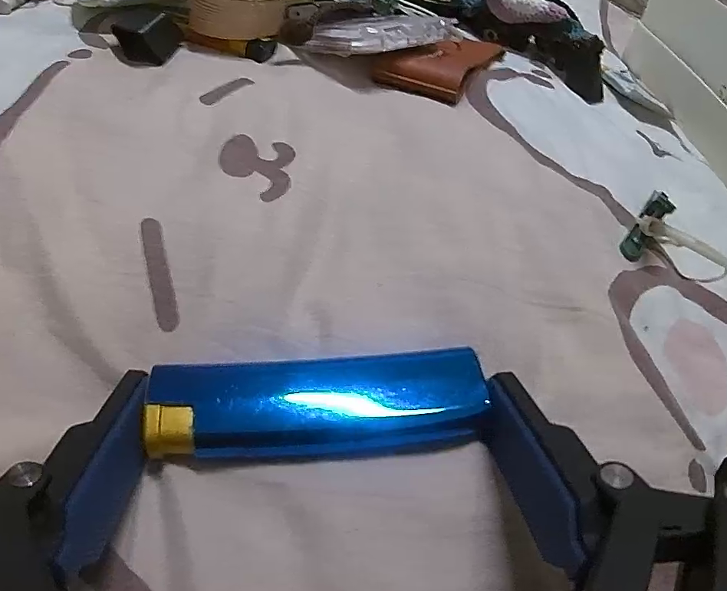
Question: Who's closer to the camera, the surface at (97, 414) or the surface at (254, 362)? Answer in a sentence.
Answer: Looking at the surface at (97, 414) and the surface at (254, 362), the camera sits closer to the surface at (97, 414).

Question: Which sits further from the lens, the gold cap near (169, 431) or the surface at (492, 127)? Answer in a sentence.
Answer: Seen from the camera, of the surface at (492, 127) and the gold cap near (169, 431) the further one is the surface at (492, 127).

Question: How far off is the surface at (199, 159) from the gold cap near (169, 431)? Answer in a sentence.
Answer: From the gold cap near (169, 431) to the surface at (199, 159) it is 10.2 centimeters.

